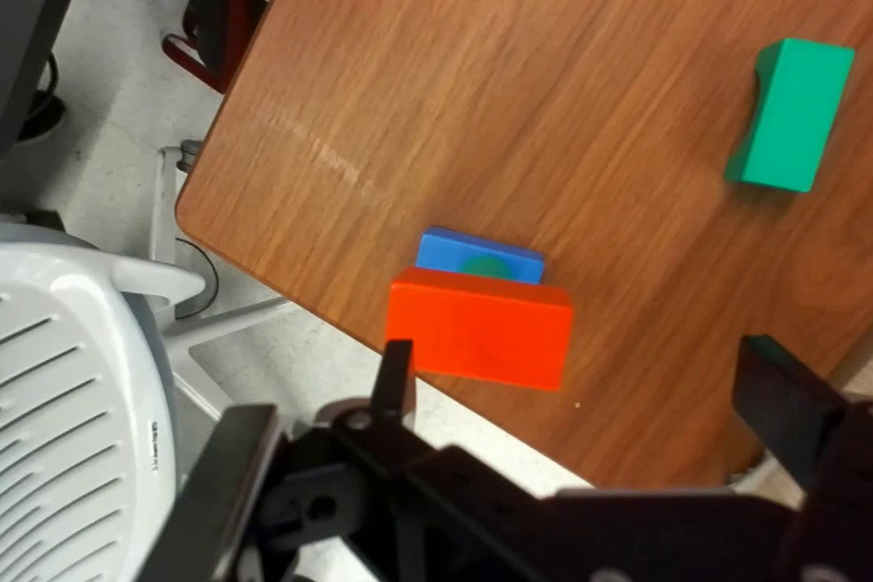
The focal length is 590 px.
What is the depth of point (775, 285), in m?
0.289
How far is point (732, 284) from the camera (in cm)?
29.1
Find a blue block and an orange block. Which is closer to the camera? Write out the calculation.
Blue block: pixel (444, 253), depth ≈ 27.4 cm
Orange block: pixel (479, 331), depth ≈ 21.8 cm
Comparison: 21.8 < 27.4
Closer: orange block
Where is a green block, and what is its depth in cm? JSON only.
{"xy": [797, 116], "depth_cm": 24.8}
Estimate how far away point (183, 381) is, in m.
0.966
